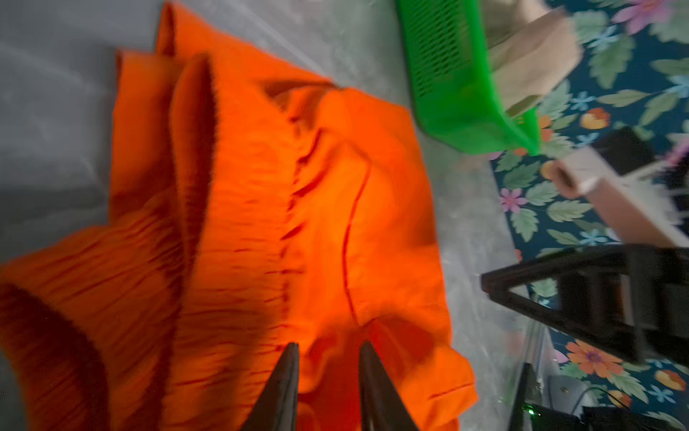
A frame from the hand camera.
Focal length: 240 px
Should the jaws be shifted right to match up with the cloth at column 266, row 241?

No

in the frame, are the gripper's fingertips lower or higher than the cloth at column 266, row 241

Lower

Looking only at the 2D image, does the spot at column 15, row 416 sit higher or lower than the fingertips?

Lower

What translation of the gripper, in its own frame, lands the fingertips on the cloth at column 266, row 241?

Left 3.0 centimetres, up 2.6 centimetres, forward 3.9 centimetres

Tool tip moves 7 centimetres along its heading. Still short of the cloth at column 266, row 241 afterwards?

No

